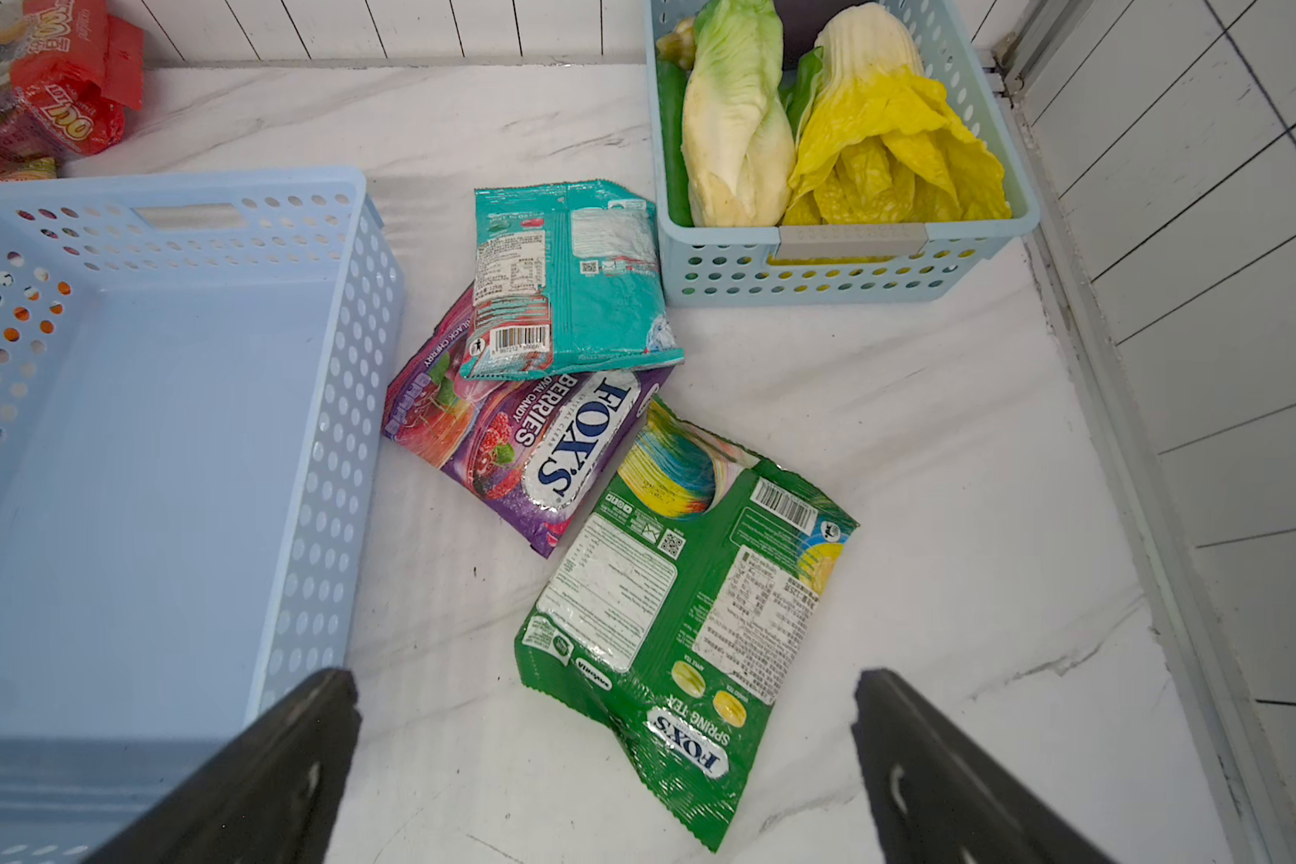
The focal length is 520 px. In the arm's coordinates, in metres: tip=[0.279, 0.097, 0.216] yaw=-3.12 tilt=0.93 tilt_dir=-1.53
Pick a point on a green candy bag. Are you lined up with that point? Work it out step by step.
Green candy bag: at (684, 620)
Going straight down, the gripper lands at: (613, 686)
Error right in the image ≈ 0.038 m
Error up in the image ≈ 0.029 m
Image right, in the arm's axes = (cos(yaw), sin(yaw)) = (cos(-3.12), sin(-3.12)) = (-1.000, -0.022)
Image up, in the arm's axes = (-sin(yaw), cos(yaw)) = (0.022, -1.000)
Move = error right × image right + error up × image up = 0.038 × (-1.000, -0.022) + 0.029 × (0.022, -1.000) = (-0.037, -0.030) m
New position = tip + move = (0.279, 0.097) + (-0.037, -0.030) = (0.242, 0.067) m
Distance to move = √((-0.037)² + (-0.030)²) = 0.048 m
Lined up (within 0.02 m)? 0.048 ≥ 0.02, so no
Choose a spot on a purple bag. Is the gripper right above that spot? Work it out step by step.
Purple bag: at (527, 452)
Going straight down, the gripper lands at: (613, 686)
Error right in the image ≈ -0.052 m
Error up in the image ≈ 0.114 m
Image right, in the arm's axes = (cos(yaw), sin(yaw)) = (cos(-3.12), sin(-3.12)) = (-1.000, -0.022)
Image up, in the arm's axes = (-sin(yaw), cos(yaw)) = (0.022, -1.000)
Move = error right × image right + error up × image up = -0.052 × (-1.000, -0.022) + 0.114 × (0.022, -1.000) = (0.055, -0.113) m
New position = tip + move = (0.279, 0.097) + (0.055, -0.113) = (0.334, -0.016) m
Distance to move = √(0.055² + (-0.113)²) = 0.126 m
Lined up (within 0.02 m)? 0.126 ≥ 0.02, so no
